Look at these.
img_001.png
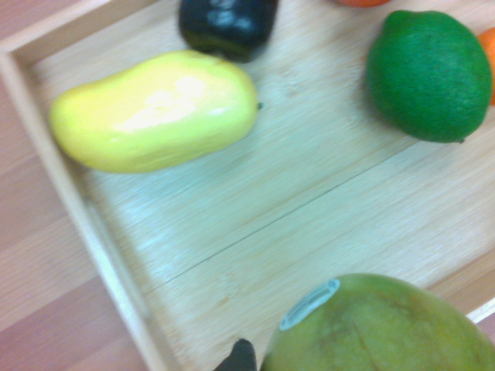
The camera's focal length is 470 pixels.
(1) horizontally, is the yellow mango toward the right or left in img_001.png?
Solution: left
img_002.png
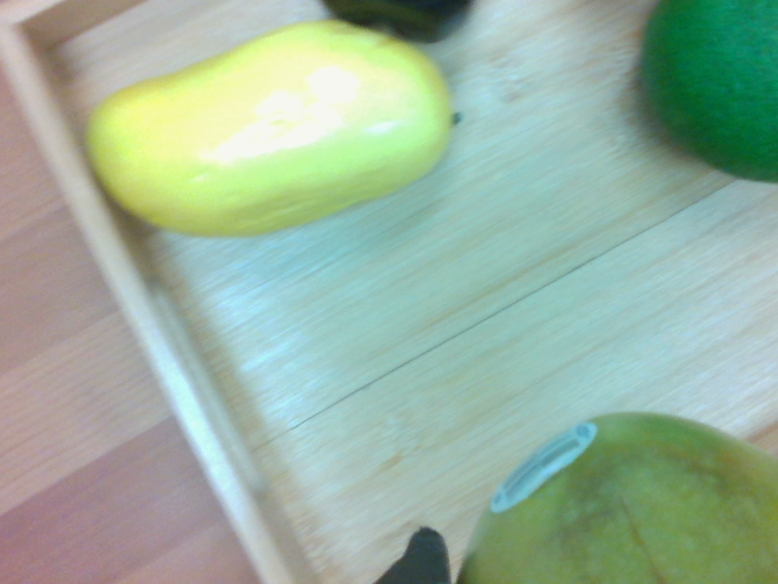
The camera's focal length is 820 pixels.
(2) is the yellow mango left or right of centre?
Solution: left
